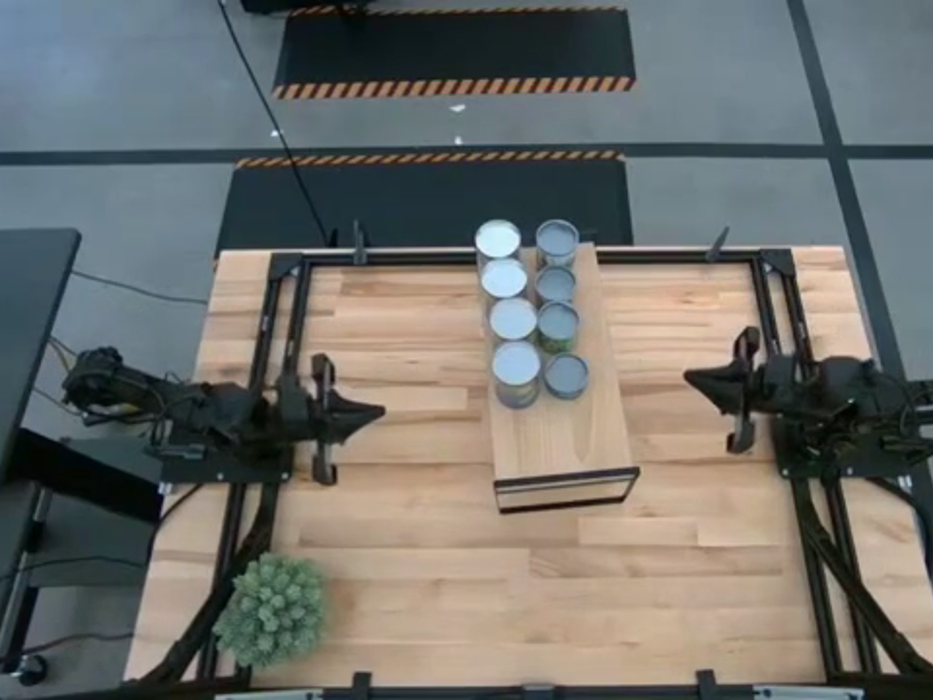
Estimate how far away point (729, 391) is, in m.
0.845
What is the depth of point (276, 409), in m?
0.847
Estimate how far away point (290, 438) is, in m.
0.847
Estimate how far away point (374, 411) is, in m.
0.866
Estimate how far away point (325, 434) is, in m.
0.839
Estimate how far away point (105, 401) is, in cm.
94.5
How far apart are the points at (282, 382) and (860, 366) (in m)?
0.748
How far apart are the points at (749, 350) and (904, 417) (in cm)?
25.7
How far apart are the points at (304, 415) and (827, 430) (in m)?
0.734
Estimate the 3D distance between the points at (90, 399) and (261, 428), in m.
0.302
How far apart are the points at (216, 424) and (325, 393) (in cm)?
15.3
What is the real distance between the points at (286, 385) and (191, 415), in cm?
16.3
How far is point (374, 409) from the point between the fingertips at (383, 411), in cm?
1.4
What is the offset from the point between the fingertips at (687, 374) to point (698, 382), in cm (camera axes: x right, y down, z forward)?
1.4, 1.0, -0.9
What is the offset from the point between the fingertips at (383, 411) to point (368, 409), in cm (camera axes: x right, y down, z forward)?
-2.0, -0.3, -0.8
